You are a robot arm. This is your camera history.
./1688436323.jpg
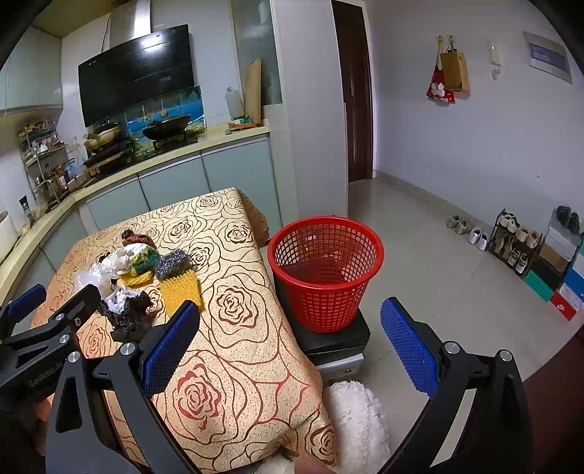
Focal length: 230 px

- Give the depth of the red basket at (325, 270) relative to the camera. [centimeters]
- 52.7 cm
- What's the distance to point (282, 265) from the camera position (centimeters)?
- 45.8 cm
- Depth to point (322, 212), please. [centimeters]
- 124.0 cm
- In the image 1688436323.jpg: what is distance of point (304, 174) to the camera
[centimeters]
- 106.9 cm
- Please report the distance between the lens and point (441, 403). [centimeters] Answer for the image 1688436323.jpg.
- 3.9 cm
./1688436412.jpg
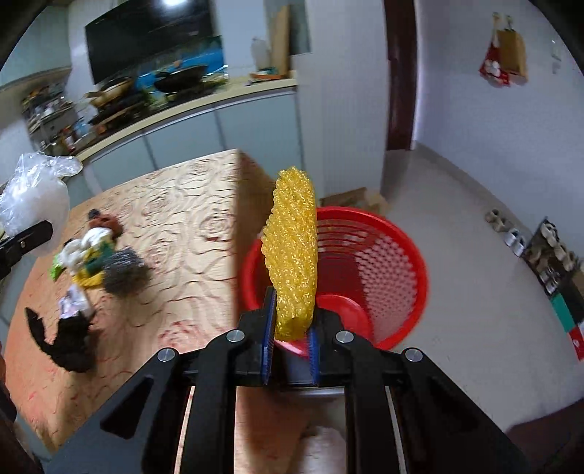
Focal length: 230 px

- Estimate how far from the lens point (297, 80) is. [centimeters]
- 82.2 cm
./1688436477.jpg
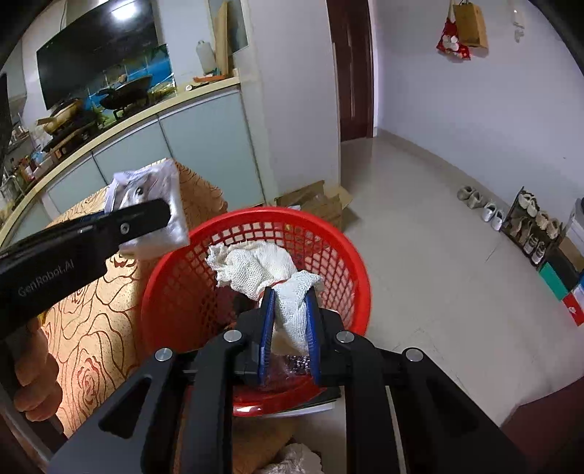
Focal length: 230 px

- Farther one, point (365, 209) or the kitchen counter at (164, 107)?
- point (365, 209)
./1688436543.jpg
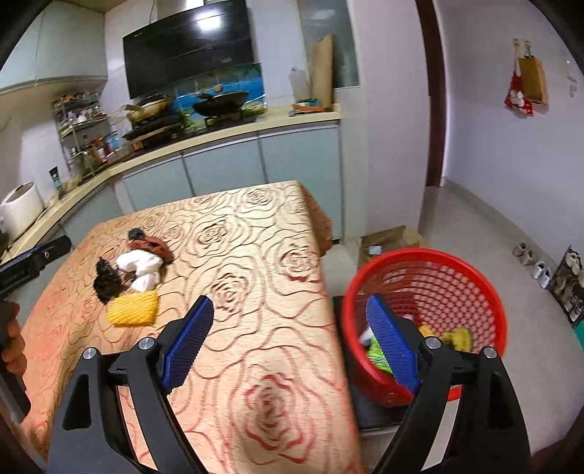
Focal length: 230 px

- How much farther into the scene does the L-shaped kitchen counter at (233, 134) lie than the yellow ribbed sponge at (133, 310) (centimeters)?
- 67.9 cm
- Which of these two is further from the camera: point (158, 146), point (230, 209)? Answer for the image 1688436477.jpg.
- point (230, 209)
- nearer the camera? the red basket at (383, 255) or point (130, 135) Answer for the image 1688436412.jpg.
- the red basket at (383, 255)
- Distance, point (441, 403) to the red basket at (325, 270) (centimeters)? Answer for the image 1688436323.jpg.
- 49.0 cm
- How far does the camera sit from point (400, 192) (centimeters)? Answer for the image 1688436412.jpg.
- 143.8 cm
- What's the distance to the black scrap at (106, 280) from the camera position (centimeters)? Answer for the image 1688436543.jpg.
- 24.9 cm
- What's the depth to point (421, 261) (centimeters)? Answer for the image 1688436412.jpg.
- 22.6 cm
